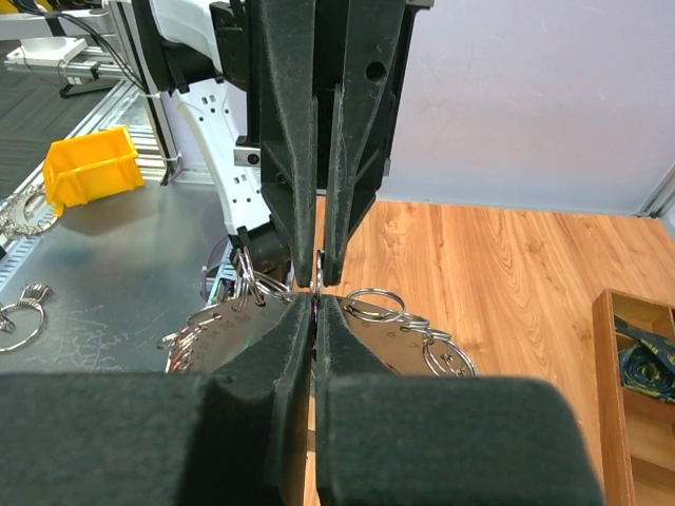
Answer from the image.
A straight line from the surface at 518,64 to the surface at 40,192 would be 0.93 metres long.
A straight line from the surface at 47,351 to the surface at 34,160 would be 2.07 metres long.
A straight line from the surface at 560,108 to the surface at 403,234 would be 0.36 metres long.
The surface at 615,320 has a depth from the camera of 0.62 metres.
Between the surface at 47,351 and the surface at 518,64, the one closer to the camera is the surface at 47,351.
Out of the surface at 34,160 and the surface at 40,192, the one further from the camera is the surface at 34,160.
